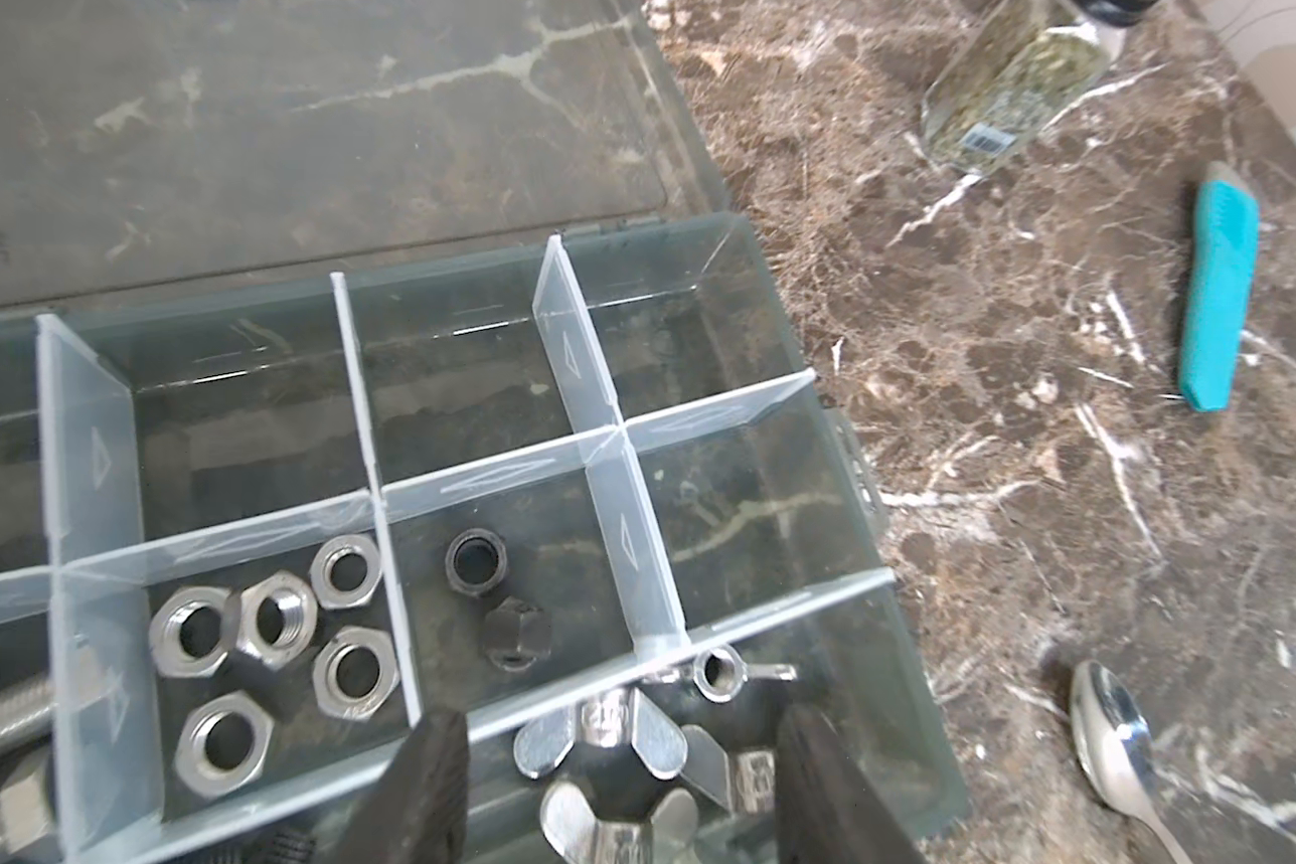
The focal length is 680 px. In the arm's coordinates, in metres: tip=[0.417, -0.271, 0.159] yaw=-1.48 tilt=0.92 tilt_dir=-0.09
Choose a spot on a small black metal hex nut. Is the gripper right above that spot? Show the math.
Small black metal hex nut: pixel (517, 631)
Where the gripper would land: (535, 730)
Gap right in the image ≈ -0.002 m
Gap up in the image ≈ 0.025 m
Image right, in the arm's axes = (cos(yaw), sin(yaw)) = (cos(-1.48), sin(-1.48)) = (0.091, -0.996)
Image up, in the arm's axes = (-sin(yaw), cos(yaw)) = (0.996, 0.091)
Move = gap right × image right + gap up × image up = -0.002 × (0.091, -0.996) + 0.025 × (0.996, 0.091) = (0.025, 0.004) m
Goal = tip + move = (0.417, -0.271) + (0.025, 0.004) = (0.442, -0.267) m
Length of the move = √(0.025² + 0.004²) = 0.025 m
Lined up (within 0.02 m)? 0.025 ≥ 0.02, so no
